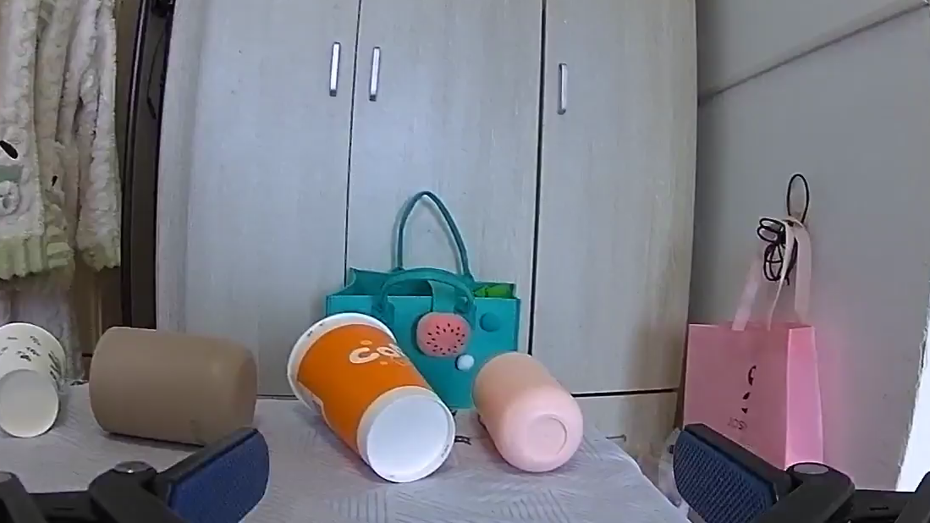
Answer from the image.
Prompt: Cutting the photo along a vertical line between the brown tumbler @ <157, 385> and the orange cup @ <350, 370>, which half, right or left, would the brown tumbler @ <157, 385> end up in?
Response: left

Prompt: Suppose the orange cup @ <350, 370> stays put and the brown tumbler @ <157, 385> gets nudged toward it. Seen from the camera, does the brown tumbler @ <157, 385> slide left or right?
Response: right

